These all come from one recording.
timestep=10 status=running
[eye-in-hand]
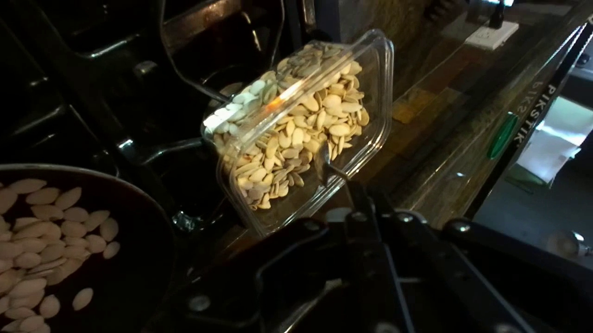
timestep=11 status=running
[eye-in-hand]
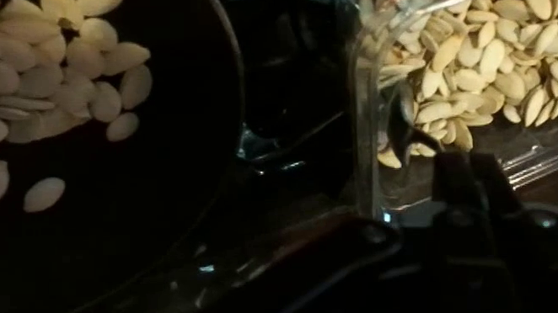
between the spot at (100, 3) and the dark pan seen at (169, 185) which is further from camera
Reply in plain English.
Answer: The dark pan seen at (169, 185).
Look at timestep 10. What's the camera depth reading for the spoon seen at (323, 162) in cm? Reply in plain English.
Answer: Depth: 34 centimeters.
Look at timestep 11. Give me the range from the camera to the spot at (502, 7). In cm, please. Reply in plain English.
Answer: It's about 29 centimeters away.
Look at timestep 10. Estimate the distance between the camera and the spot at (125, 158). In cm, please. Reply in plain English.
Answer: It's about 26 centimeters away.
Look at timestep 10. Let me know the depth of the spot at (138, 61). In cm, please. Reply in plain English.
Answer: I'd say 24 centimeters.
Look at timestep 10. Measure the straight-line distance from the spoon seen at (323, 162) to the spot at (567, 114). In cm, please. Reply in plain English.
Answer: It's about 199 centimeters.
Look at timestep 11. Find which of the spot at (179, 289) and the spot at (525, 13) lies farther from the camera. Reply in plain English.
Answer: The spot at (179, 289) is the farther one.
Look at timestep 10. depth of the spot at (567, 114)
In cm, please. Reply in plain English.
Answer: About 176 centimeters.
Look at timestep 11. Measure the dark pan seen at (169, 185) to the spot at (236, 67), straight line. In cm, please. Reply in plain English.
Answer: About 7 centimeters apart.
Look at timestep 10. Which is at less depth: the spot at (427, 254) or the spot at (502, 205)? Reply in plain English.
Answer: Pretty sure it's the spot at (427, 254).
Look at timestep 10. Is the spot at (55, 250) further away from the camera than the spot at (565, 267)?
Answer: yes
